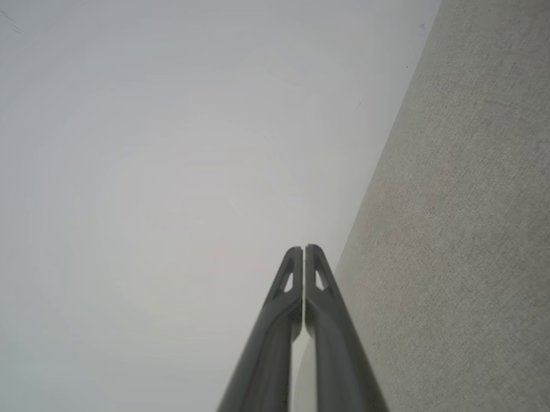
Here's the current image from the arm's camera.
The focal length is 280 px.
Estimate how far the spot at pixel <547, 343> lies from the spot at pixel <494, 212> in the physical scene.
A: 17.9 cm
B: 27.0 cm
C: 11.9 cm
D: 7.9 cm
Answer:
D
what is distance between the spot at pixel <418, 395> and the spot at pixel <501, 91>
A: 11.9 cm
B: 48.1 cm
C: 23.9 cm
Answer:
C
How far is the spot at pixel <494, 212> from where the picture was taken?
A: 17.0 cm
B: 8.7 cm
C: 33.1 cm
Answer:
A
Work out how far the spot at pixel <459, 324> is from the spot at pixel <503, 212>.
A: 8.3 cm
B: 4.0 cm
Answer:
A
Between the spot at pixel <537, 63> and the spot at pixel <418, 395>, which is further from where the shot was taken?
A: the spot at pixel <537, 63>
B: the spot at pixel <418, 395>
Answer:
B
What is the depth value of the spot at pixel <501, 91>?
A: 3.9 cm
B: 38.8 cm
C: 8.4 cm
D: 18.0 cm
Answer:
D
